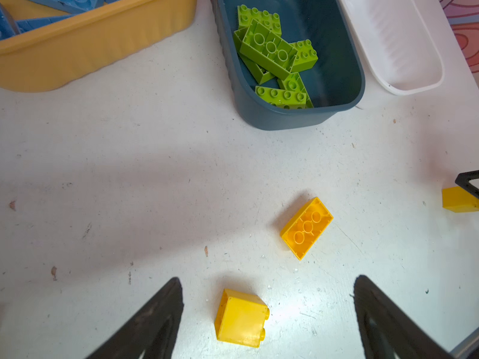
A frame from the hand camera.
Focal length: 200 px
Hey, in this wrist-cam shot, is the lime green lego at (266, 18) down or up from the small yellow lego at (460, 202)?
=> Up
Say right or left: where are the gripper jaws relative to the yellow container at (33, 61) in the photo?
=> Right
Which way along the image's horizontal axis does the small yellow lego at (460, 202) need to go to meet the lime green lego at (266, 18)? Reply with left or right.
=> Left
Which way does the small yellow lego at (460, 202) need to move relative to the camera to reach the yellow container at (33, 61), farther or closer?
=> Closer
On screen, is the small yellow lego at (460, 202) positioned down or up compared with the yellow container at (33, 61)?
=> Down
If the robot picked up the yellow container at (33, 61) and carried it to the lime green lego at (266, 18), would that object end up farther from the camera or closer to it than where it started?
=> Farther
